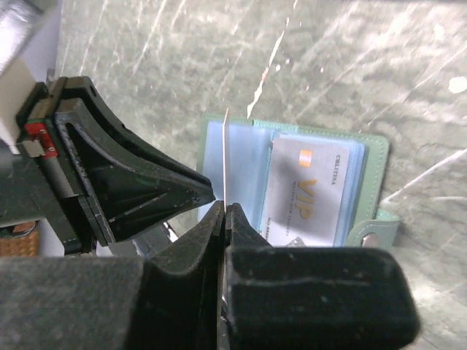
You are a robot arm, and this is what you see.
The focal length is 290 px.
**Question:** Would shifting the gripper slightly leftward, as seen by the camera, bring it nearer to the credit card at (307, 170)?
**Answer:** no

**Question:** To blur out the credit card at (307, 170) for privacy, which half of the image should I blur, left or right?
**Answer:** right

